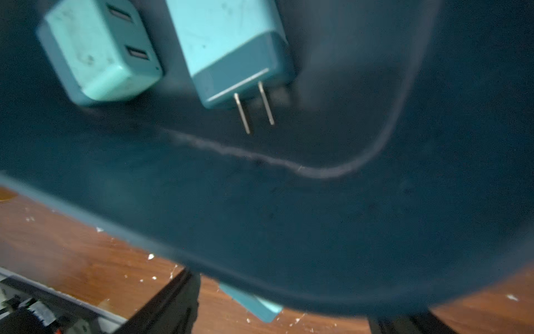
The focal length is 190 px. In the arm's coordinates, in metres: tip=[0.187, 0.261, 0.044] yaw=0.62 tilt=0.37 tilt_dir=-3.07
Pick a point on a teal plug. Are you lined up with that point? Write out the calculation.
Teal plug: at (91, 34)
Where the gripper would land: (292, 242)
Offset right in the picture ≈ -0.089 m
Offset up in the picture ≈ 0.106 m
Picture right, in the arm's axes = (cos(yaw), sin(yaw)) = (cos(0.62), sin(0.62)) = (0.814, 0.581)
Picture up, in the arm's axes = (-sin(yaw), cos(yaw)) = (-0.581, 0.814)
Move = offset right · picture right + offset up · picture up = -0.089 · (0.814, 0.581) + 0.106 · (-0.581, 0.814) = (-0.134, 0.035) m
Target = tip + move = (0.187, 0.261) + (-0.134, 0.035) = (0.053, 0.296) m
Distance to move = √((-0.134)² + 0.035²) = 0.138 m
Lined up (within 0.02 m)? 0.138 ≥ 0.02, so no
